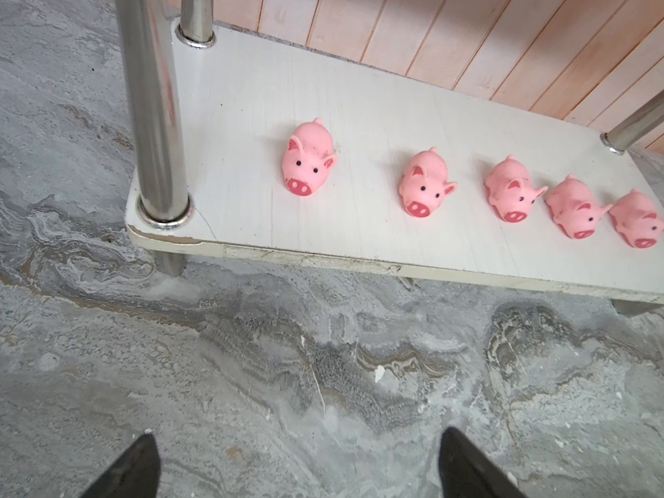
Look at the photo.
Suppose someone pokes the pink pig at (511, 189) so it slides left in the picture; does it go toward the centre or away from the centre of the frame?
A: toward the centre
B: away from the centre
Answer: A: toward the centre
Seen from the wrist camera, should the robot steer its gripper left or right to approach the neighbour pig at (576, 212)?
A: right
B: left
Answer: A: right
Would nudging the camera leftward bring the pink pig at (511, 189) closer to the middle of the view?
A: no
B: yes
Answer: A: no
